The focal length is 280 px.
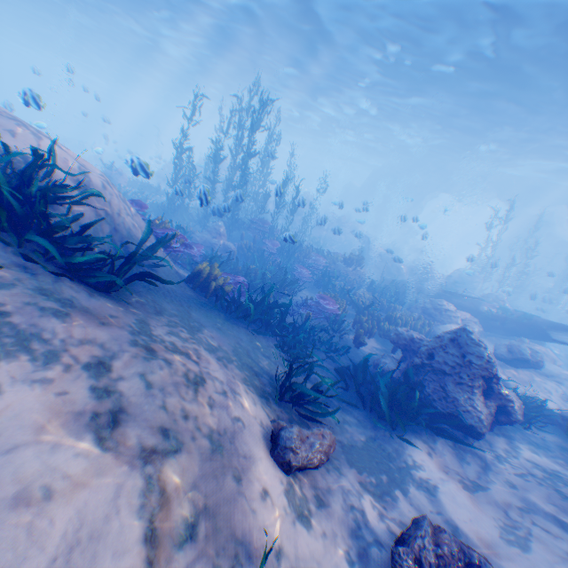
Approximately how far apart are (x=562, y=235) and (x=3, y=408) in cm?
3732

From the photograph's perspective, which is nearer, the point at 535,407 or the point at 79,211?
the point at 79,211

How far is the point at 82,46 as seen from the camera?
34031 mm

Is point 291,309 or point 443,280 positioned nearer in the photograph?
point 291,309

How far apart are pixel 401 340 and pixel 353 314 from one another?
12.3ft

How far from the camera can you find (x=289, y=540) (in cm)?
283

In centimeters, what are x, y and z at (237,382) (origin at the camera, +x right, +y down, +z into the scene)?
(-69, 145, 418)

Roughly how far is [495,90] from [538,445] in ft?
62.1

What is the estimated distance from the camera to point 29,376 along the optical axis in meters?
2.36

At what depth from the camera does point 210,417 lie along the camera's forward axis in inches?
123

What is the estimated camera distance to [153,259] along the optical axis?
6.20 m

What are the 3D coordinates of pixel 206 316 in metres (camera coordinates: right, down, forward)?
(-1.73, 0.72, 6.34)

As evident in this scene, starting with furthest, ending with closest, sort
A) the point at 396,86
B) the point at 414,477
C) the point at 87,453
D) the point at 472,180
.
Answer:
the point at 472,180
the point at 396,86
the point at 414,477
the point at 87,453

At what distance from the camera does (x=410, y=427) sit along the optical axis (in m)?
6.05

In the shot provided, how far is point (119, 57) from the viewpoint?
33531mm

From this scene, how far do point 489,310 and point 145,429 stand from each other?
614 inches

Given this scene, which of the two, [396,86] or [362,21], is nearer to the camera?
[362,21]

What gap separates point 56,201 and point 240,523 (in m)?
4.86

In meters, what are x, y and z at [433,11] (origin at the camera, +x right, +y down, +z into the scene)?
(6.36, -11.61, 12.09)

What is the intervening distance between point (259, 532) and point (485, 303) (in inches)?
589

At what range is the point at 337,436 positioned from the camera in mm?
5141

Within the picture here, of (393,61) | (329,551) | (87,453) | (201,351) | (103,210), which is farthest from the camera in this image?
(393,61)

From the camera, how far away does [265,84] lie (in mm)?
27172
